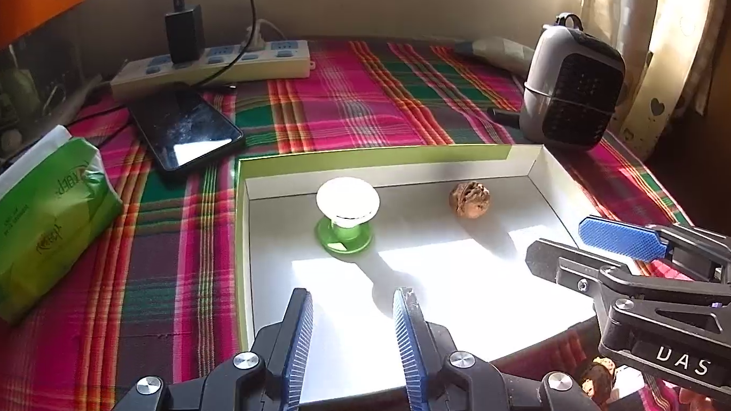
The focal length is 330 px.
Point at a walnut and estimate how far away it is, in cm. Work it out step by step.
Location: (469, 198)
Opposite edges: (469, 181), (469, 218)
Size in the image = 218 - 181 = 37 px
Actual size: about 2.5 cm
Depth = focal length * actual size / size in the image = 330 * 2.5 / 37 = 22.3 cm
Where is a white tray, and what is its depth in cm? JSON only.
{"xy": [466, 270], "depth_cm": 19.6}
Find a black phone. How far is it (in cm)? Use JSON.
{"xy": [185, 133], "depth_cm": 25.7}
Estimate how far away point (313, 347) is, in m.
0.16
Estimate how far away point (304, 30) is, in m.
0.47
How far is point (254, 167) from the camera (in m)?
0.20
